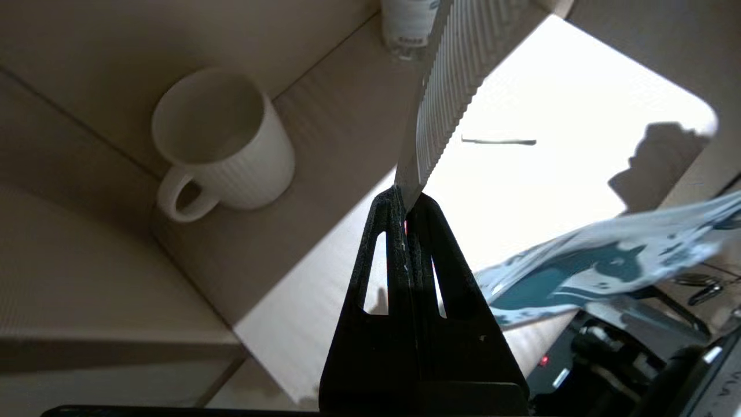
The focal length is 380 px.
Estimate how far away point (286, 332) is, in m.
0.321
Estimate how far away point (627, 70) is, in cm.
38.5
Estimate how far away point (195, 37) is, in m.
0.292
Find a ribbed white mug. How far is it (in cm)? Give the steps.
Location: (220, 136)
Opposite edges: (203, 69), (231, 207)
Size in pixels = √((231 - 203)² + (207 - 69)²) = 141 px
True size ≈ 11.8 cm
Depth = focal length · true size / size in pixels = 380 · 11.8 / 141 = 31.8 cm
